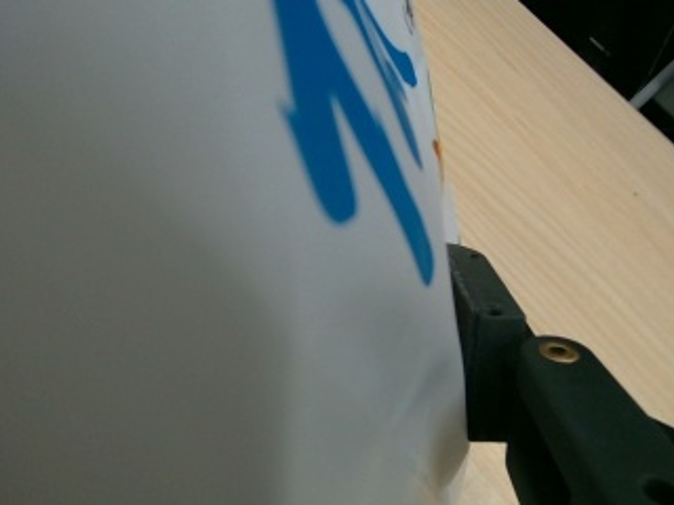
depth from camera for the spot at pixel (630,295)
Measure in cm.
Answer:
roughly 27.4 centimeters
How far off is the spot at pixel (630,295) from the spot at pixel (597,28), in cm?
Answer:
roughly 158.5 centimeters
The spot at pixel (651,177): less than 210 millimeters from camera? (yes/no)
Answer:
no
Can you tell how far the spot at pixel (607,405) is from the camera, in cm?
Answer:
roughly 6.0 centimeters
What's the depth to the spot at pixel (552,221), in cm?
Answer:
roughly 28.6 centimeters
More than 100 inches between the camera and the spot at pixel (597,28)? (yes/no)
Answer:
no
